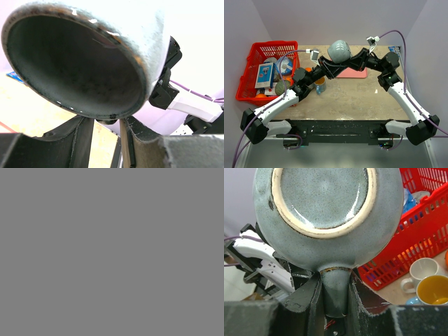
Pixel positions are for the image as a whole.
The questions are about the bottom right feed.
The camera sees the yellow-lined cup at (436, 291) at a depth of 45.6 cm.
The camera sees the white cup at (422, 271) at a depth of 52.4 cm.
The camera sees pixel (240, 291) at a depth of 296.7 cm.
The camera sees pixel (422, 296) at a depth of 44.0 cm.
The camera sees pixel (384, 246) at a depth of 10.6 cm.
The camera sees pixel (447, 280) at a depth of 41.8 cm.
